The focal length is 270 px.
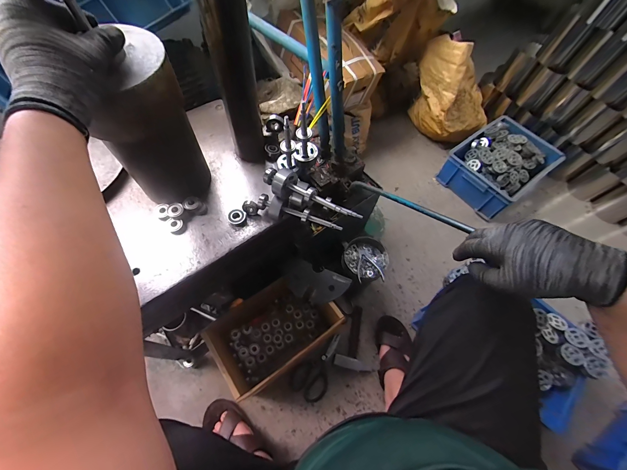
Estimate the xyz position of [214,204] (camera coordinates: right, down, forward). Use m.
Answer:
(-0.198, -0.060, 0.542)

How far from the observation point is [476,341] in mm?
465

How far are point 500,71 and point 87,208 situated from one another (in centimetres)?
171.4

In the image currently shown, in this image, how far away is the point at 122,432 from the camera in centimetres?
15.9

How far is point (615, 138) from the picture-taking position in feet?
3.911

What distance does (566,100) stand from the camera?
3.962 ft

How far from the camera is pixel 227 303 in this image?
85.5 centimetres

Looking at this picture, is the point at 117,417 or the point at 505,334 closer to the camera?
the point at 117,417

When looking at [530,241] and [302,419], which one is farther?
[302,419]

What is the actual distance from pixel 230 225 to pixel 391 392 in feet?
2.077

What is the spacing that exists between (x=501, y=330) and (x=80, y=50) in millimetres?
664

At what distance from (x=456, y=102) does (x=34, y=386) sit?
1498 millimetres

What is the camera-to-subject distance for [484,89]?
129.3 cm

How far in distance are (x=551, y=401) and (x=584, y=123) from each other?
3.787ft

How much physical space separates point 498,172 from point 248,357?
3.725ft

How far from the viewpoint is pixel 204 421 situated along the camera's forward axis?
2.367 feet

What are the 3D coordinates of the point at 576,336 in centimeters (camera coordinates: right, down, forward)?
(73.3, 28.3, 76.0)

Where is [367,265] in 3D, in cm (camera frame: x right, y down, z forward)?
(15.6, 8.9, 79.1)

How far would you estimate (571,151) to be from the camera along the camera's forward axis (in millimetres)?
1200

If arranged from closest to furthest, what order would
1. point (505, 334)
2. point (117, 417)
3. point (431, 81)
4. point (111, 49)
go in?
point (117, 417) → point (111, 49) → point (505, 334) → point (431, 81)

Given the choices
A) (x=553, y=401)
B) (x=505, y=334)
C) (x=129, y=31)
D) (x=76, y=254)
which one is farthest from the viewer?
(x=553, y=401)

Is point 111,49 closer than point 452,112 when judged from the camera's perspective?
Yes

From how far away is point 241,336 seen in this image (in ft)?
2.701
